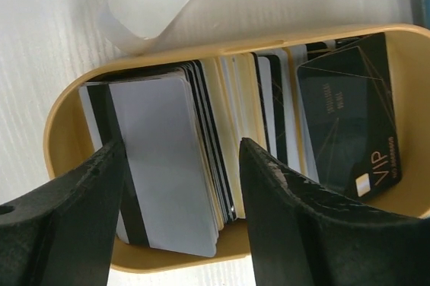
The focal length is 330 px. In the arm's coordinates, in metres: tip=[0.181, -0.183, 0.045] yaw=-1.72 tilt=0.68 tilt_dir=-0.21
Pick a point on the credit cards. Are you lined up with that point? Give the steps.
Credit cards: pixel (162, 150)
Spot straight below the gripper: (181, 146)
Error right in the image ≈ -0.008 m
Error up in the image ≈ 0.000 m
Image right, in the arm's axes = (cos(yaw), sin(yaw)) = (cos(-1.72), sin(-1.72)) = (-0.149, -0.989)
Image up, in the arm's axes = (-sin(yaw), cos(yaw)) = (0.989, -0.149)
Move = error right × image right + error up × image up = -0.008 × (-0.149, -0.989) + 0.000 × (0.989, -0.149) = (0.001, 0.008) m
New position = tip + move = (0.181, -0.183) + (0.001, 0.008) = (0.182, -0.175) m
Distance to move = √(0.001² + 0.008²) = 0.008 m
Lined up (within 0.02 m)? 0.008 < 0.02, so yes
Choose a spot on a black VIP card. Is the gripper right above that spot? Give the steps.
Black VIP card: pixel (345, 120)
Spot straight below the gripper: (181, 146)
Error right in the image ≈ 0.080 m
Error up in the image ≈ 0.009 m
Image right, in the arm's axes = (cos(yaw), sin(yaw)) = (cos(-1.72), sin(-1.72)) = (-0.149, -0.989)
Image up, in the arm's axes = (-sin(yaw), cos(yaw)) = (0.989, -0.149)
Move = error right × image right + error up × image up = 0.080 × (-0.149, -0.989) + 0.009 × (0.989, -0.149) = (-0.003, -0.080) m
New position = tip + move = (0.181, -0.183) + (-0.003, -0.080) = (0.178, -0.263) m
Distance to move = √((-0.003)² + (-0.080)²) = 0.080 m
Lined up (within 0.02 m)? 0.080 ≥ 0.02, so no
